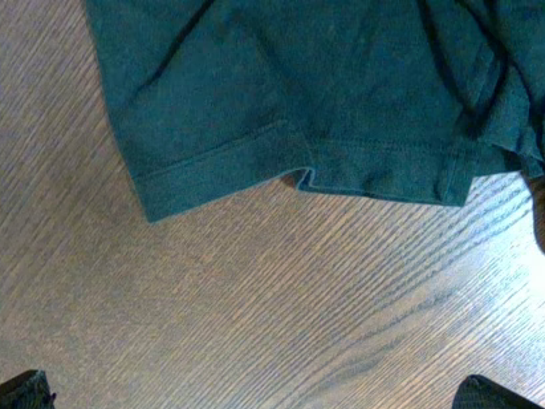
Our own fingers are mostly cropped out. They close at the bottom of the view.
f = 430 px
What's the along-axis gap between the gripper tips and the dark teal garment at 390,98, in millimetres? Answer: 133 millimetres.
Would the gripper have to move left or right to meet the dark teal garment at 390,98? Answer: Right.
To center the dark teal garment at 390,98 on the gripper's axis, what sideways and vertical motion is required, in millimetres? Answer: 62 millimetres to the right, then 47 millimetres up.
